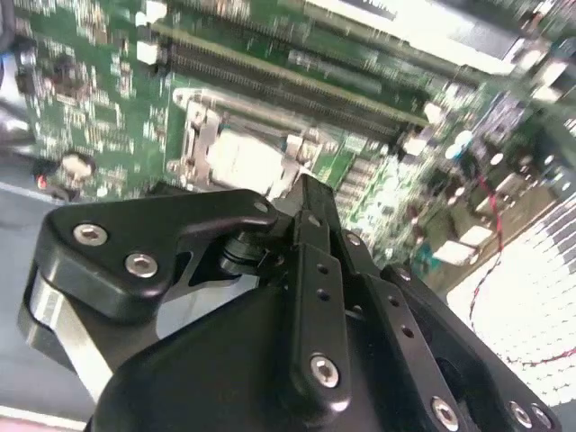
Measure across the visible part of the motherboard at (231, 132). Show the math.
Physical size ≈ 32.0 cm
Opposite edges: (33, 132), (537, 132)
Size in the image = 537 - 33 = 504 px
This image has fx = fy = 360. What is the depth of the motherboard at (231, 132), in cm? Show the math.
Depth = focal length * physical size / size in the image = 360 * 32.0 / 504 = 22.9 cm
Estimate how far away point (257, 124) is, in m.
0.214
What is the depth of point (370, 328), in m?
0.087
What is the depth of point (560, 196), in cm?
18.8
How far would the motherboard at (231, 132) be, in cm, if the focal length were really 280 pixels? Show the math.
Depth = focal length * physical size / size in the image = 280 * 32.0 / 504 = 17.8 cm
